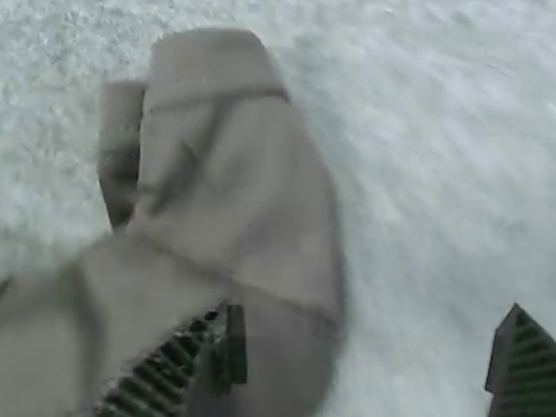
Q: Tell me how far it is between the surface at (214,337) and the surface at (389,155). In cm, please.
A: 7.9
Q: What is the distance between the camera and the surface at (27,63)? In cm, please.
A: 18.3
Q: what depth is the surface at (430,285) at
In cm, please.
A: 16.8
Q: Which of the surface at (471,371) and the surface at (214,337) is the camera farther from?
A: surface at (471,371)
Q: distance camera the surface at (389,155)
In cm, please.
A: 16.8
